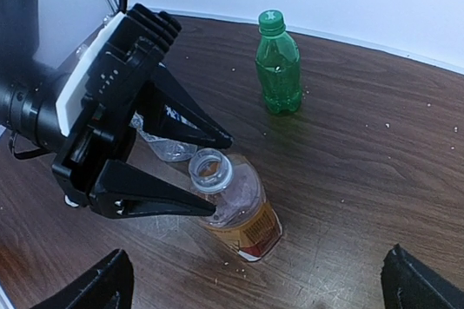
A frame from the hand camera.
Is the end effector positioned to the left of the bottle at pixel (277, 60)? Answer in JSON.
Answer:
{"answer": true}
Please determine whether the cap at pixel (271, 20) exceeds 14 cm in straight-line distance from the gripper's fingertips. Answer in JSON.
Answer:
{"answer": true}
If the gripper travels 20 cm the way it's pointing, do its fingertips stop short of the point level with the bottle at pixel (277, 60)? Answer in JSON.
Answer:
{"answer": true}
